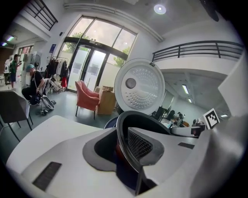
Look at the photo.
Is the point at (150,51) in excess of 2 metres from the lens? (Y/N) Y.
Which lies at a shorter distance from the camera: the point at (159,62) or the lid @ (139,87)? lid @ (139,87)
Could you check which is nearer to the camera, the point at (125,72) or the point at (119,112)? point at (125,72)
How distant is the point at (84,71) from the lid @ (139,87), in m? Digits only. 3.07
For the point at (93,66) and the point at (85,117), whose distance to the camera is larger? point at (93,66)
Estimate the distance between the camera and the point at (84,71). Use m. Digits only. 2.32
Measure the straight-line distance from the point at (159,62) to the point at (119,112). Use m. Digits only. 2.83
